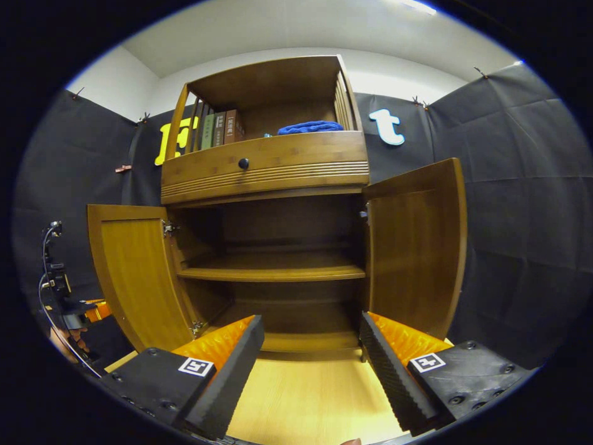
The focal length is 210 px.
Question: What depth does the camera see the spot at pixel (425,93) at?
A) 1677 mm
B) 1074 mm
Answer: B) 1074 mm

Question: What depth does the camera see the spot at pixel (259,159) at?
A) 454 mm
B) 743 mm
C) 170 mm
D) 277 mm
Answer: A) 454 mm

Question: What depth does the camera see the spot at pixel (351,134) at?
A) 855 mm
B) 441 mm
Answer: B) 441 mm

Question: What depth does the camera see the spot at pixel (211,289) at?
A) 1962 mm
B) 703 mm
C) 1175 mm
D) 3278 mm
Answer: B) 703 mm

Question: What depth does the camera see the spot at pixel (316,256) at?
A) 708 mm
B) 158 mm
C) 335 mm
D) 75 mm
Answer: A) 708 mm

